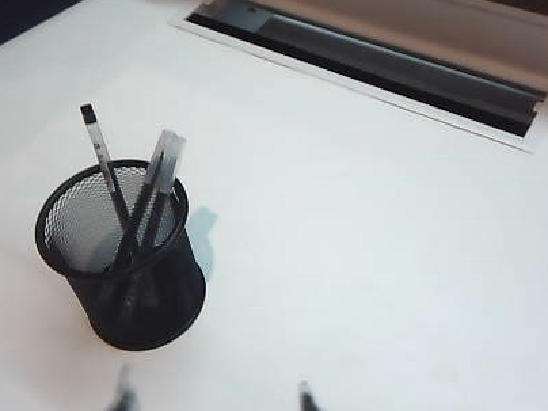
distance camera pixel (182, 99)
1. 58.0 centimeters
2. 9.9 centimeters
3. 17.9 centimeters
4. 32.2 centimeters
1.
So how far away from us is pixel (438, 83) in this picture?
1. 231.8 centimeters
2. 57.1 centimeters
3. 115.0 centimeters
2.
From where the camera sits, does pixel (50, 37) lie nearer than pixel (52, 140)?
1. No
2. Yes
1.
